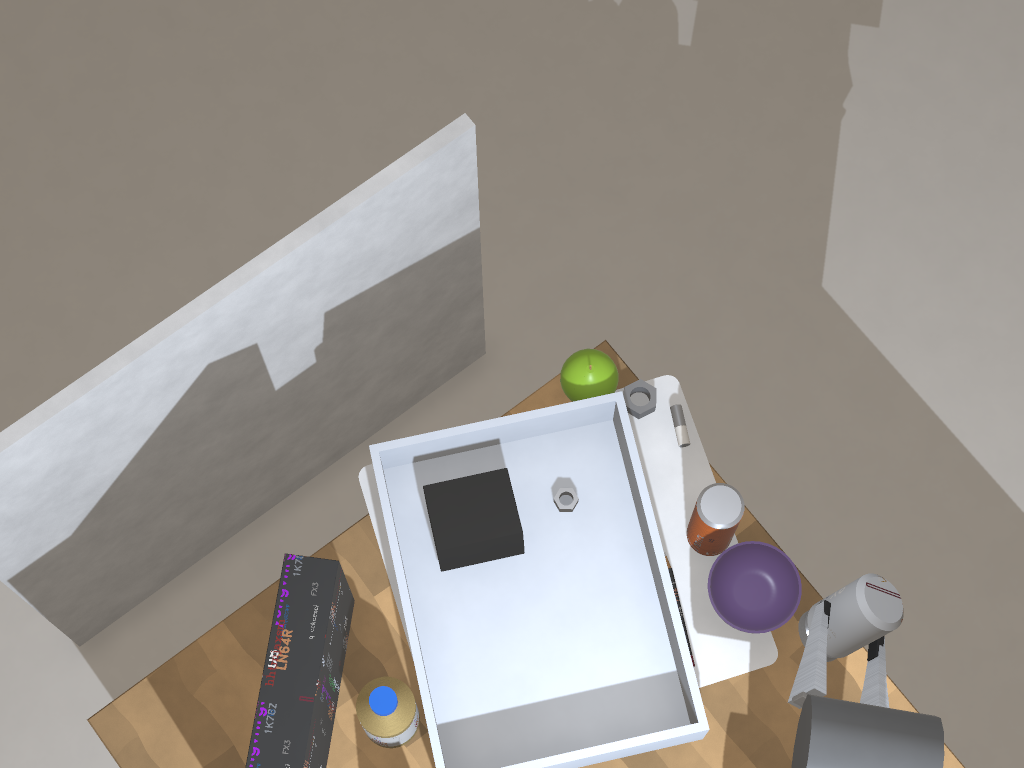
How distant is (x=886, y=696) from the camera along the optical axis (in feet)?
5.897

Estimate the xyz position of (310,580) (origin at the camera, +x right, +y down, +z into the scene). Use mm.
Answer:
(-212, 207, 1908)

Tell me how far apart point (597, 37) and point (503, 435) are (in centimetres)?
116.8

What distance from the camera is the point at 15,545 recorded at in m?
2.267

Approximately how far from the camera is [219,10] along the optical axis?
3.109 m

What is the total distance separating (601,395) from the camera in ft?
7.005

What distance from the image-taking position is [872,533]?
280.7 centimetres

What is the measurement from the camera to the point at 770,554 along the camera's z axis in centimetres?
210.1

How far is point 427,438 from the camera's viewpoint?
209.0cm

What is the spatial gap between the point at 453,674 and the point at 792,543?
2.913 feet

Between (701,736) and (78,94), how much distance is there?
1652 millimetres

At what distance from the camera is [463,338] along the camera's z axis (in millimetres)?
2769

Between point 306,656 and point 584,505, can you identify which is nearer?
point 306,656

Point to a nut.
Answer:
(644,389)

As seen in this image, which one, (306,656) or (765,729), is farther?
(765,729)

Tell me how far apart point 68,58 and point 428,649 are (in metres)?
1.470

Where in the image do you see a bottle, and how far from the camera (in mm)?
(388, 712), 1927 mm

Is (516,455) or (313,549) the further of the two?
(313,549)

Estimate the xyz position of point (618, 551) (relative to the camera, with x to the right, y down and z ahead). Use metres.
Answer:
(0.124, 0.196, 2.120)
